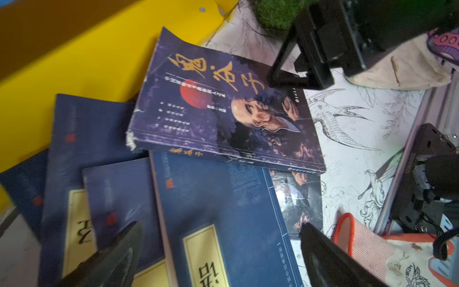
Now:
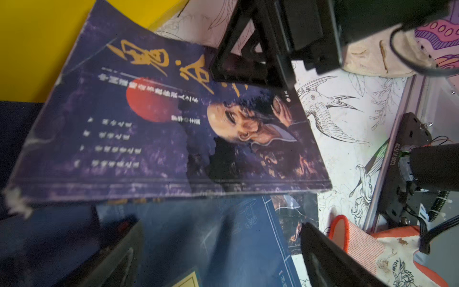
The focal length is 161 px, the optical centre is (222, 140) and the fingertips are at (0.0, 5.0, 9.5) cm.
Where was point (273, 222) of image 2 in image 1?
[274, 203]
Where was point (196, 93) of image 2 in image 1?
[225, 90]
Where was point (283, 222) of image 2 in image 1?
[288, 209]
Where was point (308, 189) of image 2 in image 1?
[304, 167]
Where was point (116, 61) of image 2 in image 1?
[173, 68]
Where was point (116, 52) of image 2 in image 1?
[173, 62]
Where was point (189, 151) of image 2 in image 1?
[218, 128]
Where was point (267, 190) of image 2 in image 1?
[271, 161]
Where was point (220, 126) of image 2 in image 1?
[239, 115]
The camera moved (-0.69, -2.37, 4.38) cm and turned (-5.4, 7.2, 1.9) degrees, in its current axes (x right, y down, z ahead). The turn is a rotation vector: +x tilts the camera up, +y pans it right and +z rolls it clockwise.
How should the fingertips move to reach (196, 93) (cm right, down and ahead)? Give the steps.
Match in image 1: (225, 90)
Lens distortion: small, but non-square pixels can throw off triangulation
Depth ≈ 14.4 cm
Right of the camera ≈ -2.3 cm
Down from the camera ≈ -4.0 cm
Offset = (right, down, depth) - fingertips = (-2.3, -4.0, 14.4) - (0.0, 5.0, 9.5) = (-2.3, -9.0, 4.9) cm
Between the fingers? no
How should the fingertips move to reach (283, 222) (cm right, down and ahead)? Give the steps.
Match in image 1: (288, 209)
Lens distortion: small
Corrected for the turn = (288, 209) rotated by (5.4, -7.2, -1.9) degrees = (265, 188)
Parallax in y = 188 - 222 = -34 px
Pixels from centre = 188 - 140 = 48 px
Depth = (focal length * move down - pixels from centre * move ahead) / parallax = (161 * (-2.37) - 48 * 4.38) / (-34) = (-381.57 - 210.24) / (-34) = -591.81 / (-34) = 17.4 cm
Right of the camera ≈ 6.7 cm
Down from the camera ≈ 8.3 cm
Offset = (right, down, depth) - fingertips = (6.7, 8.3, 17.4) - (0.0, 5.0, 9.5) = (6.7, 3.3, 7.9) cm
Between the fingers? no
